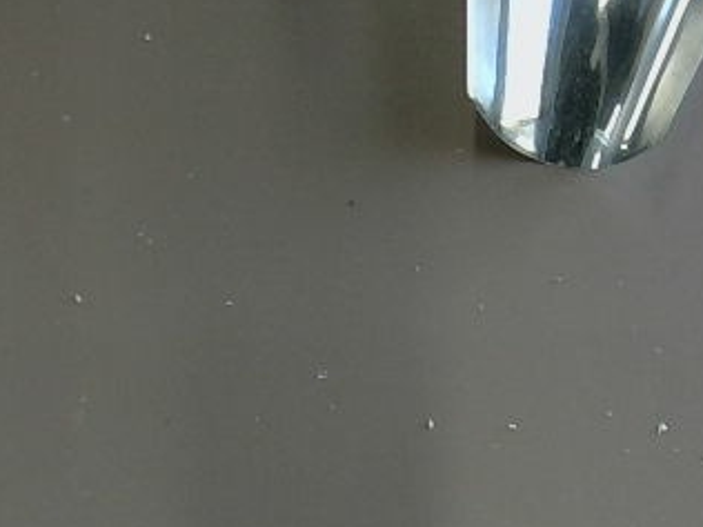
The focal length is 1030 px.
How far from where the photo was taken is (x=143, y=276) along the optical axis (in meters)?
0.387

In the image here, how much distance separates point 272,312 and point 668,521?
159 mm

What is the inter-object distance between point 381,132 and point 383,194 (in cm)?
2.2

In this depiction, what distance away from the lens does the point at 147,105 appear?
1.285ft

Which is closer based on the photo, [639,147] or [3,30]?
[639,147]

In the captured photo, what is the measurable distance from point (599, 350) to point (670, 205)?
56mm

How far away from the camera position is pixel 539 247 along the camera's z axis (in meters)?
0.359

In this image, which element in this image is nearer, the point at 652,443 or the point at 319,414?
the point at 652,443

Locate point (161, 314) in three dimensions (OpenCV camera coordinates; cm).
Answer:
(-6.9, 1.9, 38.5)

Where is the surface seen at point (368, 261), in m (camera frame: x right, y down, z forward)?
(0.006, -0.001, 0.371)

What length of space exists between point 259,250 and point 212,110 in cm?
5.4

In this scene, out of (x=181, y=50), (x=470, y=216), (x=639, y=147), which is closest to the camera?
(x=639, y=147)

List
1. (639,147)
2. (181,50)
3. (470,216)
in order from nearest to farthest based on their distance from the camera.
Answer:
(639,147) < (470,216) < (181,50)

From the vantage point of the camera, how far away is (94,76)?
1.301 feet

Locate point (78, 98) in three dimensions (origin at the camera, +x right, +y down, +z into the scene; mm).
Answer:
(-100, -60, 397)

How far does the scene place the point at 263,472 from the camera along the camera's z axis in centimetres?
37.2

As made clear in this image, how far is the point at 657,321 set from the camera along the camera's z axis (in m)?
0.349

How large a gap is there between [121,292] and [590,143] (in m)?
0.178

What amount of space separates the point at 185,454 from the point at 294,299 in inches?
2.74

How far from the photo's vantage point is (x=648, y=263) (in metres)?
0.351

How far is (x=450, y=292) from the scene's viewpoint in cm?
36.4

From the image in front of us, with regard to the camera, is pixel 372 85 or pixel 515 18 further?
pixel 372 85

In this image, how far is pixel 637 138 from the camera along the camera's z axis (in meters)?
0.337
